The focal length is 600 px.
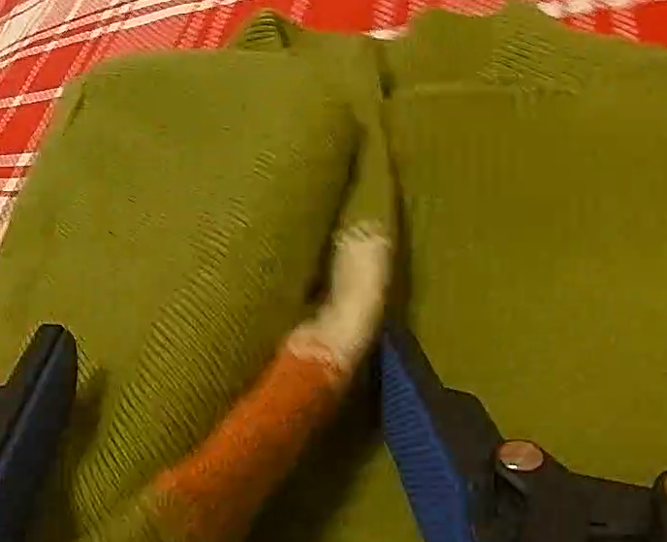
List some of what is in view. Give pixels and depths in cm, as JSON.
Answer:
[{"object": "cuff", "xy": [292, 404], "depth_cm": 10.6}]

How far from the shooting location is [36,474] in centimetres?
8.2

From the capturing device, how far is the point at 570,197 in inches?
4.96

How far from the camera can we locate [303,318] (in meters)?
0.117

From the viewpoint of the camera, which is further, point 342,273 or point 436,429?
point 342,273

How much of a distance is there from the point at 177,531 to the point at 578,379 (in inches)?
3.04

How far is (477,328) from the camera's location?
12.3 cm

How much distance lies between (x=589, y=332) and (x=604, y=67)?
6.8 centimetres

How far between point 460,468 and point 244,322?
0.049 meters

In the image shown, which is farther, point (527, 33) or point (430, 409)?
point (527, 33)

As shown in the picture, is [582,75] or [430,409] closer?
[430,409]

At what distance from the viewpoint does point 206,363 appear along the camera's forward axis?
0.104 meters

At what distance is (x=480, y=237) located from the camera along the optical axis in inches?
5.15

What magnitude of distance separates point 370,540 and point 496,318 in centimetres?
5.1

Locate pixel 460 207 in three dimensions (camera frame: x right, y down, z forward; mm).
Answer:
(29, -14, 135)

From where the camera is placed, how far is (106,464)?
0.092 meters

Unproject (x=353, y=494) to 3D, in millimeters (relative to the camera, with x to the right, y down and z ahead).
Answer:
(5, 44, 113)

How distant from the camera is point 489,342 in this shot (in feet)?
0.397
